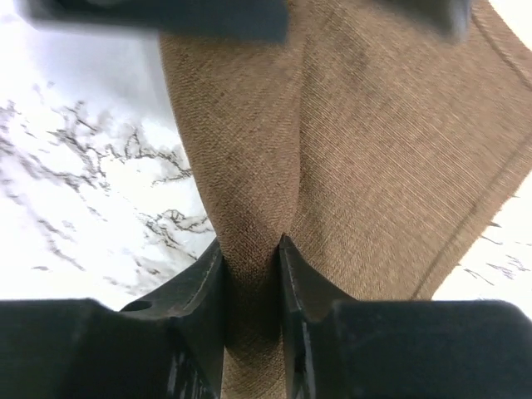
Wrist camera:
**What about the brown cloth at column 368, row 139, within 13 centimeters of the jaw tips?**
Yes

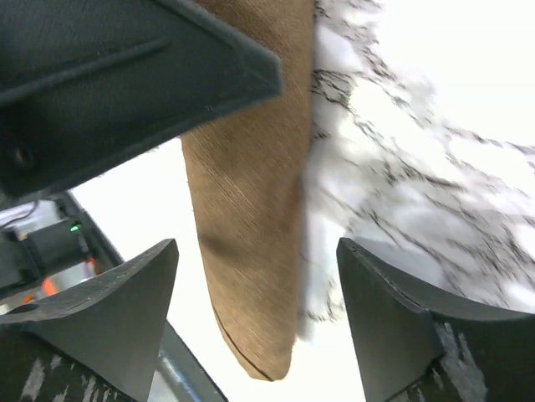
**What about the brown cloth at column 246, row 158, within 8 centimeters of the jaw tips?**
Yes

